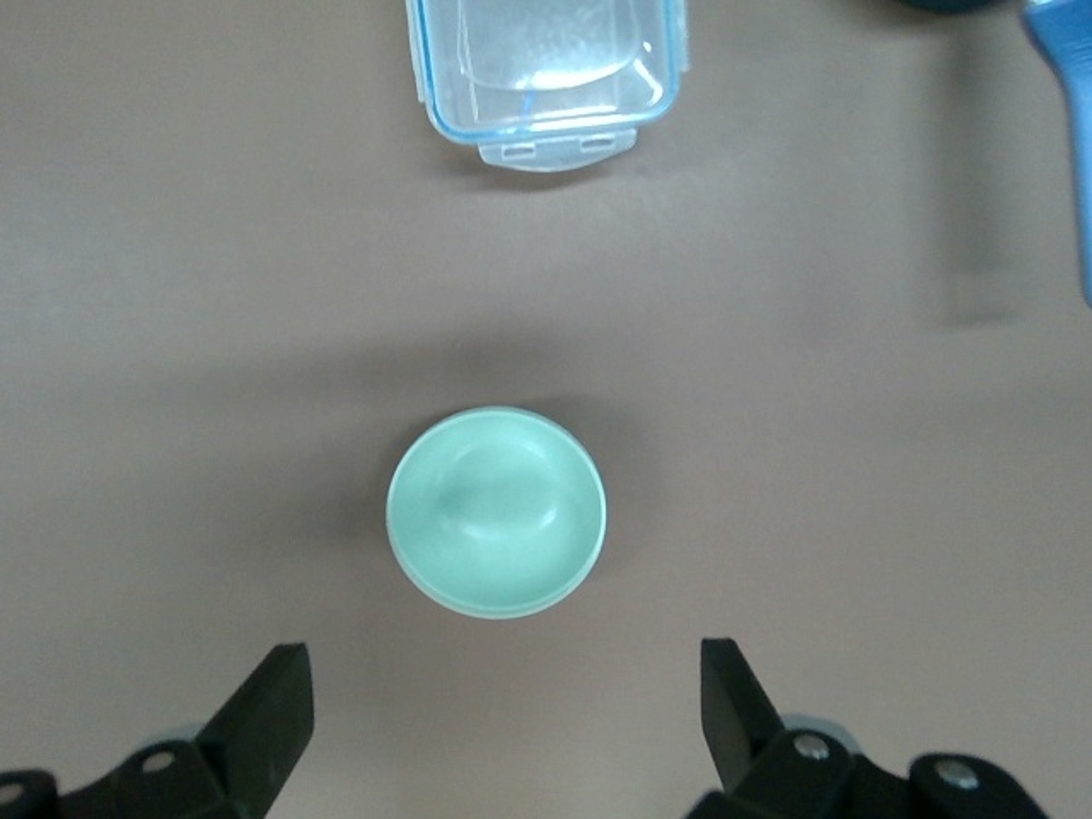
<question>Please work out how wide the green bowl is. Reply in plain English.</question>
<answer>Roughly 139 mm.</answer>
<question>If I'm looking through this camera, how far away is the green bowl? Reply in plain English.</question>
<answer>Estimated at 443 mm.</answer>
